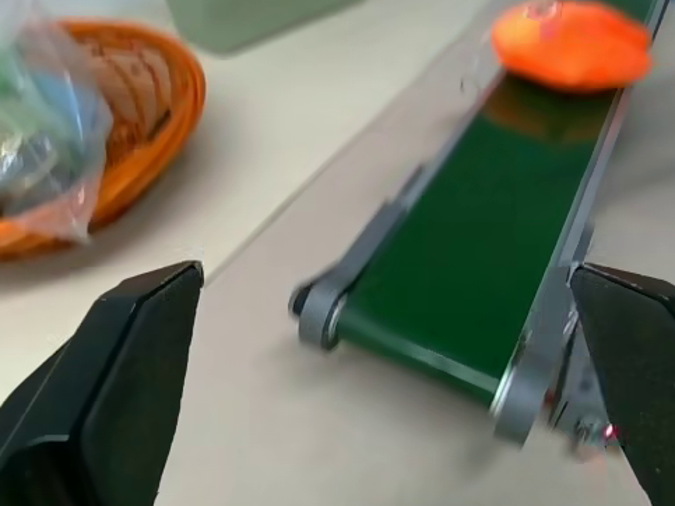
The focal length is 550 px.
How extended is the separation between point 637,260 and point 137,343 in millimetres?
361

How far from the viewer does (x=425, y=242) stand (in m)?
0.292

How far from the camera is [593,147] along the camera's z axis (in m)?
0.349

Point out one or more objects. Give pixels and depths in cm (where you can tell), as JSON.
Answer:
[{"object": "belt", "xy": [480, 245]}, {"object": "toy", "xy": [572, 41], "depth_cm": 37.0}]

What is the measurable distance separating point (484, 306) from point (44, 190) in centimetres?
24.8

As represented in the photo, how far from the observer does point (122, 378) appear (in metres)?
0.067

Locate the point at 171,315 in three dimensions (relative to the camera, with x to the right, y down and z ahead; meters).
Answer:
(-0.026, 0.010, 0.085)

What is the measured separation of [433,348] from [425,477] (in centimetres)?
6.8

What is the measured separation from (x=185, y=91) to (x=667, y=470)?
16.11 inches

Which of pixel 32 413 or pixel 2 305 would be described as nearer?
pixel 32 413

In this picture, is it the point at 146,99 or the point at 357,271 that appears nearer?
the point at 357,271

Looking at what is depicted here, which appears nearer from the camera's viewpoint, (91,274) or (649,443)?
(649,443)

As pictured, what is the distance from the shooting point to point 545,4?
15.37 inches

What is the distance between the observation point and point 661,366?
0.250 ft

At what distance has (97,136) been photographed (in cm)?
36.0

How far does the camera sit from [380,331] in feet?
0.829

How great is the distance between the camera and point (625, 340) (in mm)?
85

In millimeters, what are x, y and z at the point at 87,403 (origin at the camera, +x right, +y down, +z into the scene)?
(-28, 17, 61)
